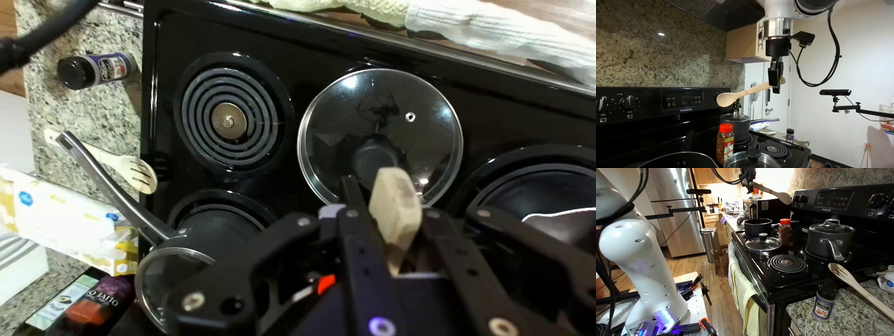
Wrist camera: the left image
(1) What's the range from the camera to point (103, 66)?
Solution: About 49.3 centimeters.
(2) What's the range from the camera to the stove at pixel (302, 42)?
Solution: About 43.3 centimeters.
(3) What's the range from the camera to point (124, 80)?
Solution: About 57.2 centimeters.
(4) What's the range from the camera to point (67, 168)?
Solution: About 68.0 centimeters.
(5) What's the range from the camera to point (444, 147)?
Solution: About 41.6 centimeters.
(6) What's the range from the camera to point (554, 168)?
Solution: About 41.9 centimeters.
